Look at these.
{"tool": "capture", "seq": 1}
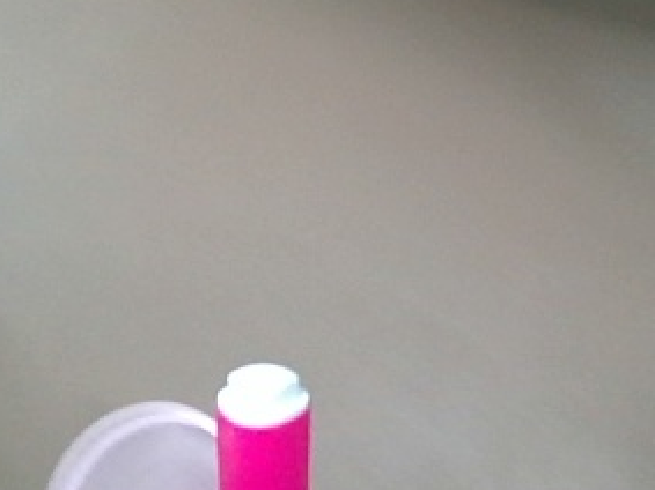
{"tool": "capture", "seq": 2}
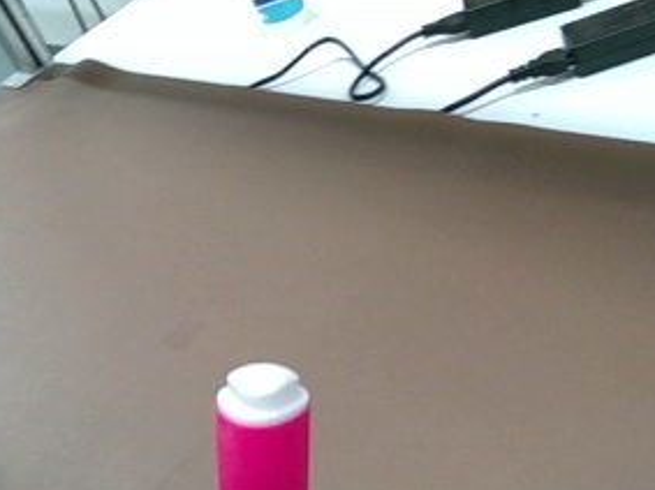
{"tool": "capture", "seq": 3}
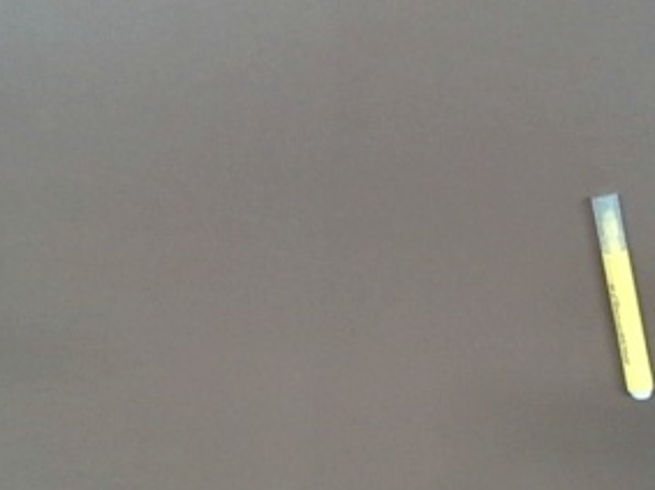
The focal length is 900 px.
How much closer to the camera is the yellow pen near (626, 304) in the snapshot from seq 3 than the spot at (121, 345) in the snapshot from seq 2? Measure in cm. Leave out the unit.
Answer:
11.0
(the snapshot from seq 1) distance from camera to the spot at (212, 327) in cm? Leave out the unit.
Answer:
52.1
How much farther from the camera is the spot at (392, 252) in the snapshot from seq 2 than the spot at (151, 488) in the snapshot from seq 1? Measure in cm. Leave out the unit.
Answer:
22.0
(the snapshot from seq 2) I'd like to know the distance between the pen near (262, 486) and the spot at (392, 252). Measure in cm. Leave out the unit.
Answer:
49.5
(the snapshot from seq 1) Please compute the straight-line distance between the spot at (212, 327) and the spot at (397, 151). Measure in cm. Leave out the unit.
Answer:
15.8
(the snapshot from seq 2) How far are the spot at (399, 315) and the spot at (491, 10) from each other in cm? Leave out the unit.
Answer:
38.4
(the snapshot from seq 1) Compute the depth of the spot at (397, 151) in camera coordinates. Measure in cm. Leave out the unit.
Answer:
56.0
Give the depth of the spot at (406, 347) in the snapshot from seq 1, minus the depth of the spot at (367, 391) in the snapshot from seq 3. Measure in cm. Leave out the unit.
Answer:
-9.8
